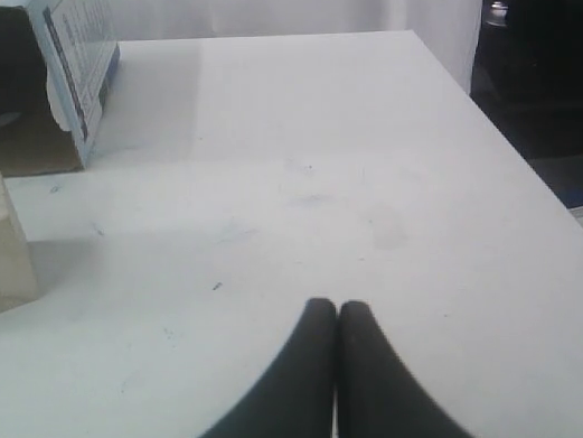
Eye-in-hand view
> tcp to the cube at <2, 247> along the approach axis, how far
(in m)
~0.179 m
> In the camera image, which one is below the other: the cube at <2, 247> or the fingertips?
the fingertips
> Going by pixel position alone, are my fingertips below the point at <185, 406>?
no
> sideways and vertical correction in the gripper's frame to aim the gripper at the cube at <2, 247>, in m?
left by 0.183 m, down by 0.063 m
